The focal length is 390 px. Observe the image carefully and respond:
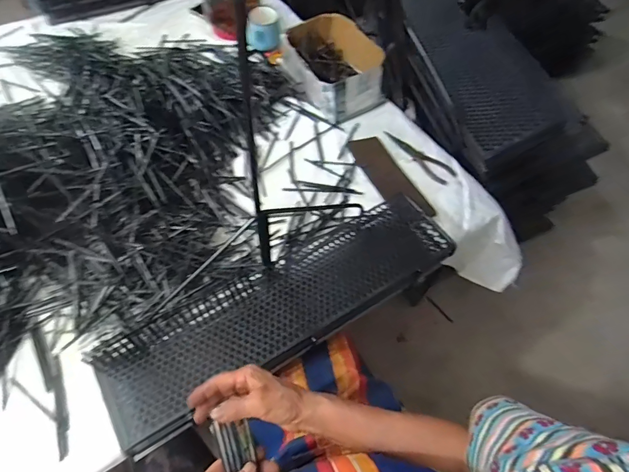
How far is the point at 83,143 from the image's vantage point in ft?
2.445

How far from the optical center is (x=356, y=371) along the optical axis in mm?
634

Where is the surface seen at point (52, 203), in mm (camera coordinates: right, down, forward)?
(-492, -60, 688)

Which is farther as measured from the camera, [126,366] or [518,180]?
[518,180]

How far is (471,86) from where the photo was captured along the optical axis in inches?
32.31

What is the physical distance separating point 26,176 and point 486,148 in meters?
0.898

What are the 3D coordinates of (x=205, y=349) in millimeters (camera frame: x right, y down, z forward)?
(-168, 174, 583)

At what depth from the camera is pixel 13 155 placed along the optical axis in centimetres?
64.8

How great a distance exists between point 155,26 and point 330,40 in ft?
1.789

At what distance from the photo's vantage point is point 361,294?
2.144ft

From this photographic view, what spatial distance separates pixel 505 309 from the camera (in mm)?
1679

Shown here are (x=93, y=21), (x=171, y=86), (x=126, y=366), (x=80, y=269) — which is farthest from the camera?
(x=93, y=21)

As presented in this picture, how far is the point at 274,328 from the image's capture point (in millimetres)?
610

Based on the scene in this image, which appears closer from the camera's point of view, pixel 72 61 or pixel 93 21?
pixel 72 61

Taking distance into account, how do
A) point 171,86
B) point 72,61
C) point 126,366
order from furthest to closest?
point 72,61
point 171,86
point 126,366

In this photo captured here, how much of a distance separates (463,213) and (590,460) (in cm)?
62.8

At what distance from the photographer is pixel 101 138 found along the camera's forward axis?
0.770 meters

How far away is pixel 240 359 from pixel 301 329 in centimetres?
10.5

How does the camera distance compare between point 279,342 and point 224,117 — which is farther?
point 224,117

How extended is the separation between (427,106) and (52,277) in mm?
876

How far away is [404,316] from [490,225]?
0.565 m

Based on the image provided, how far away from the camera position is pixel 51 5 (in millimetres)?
1095

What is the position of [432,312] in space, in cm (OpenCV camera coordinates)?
(38.8, 25.4, 132.4)
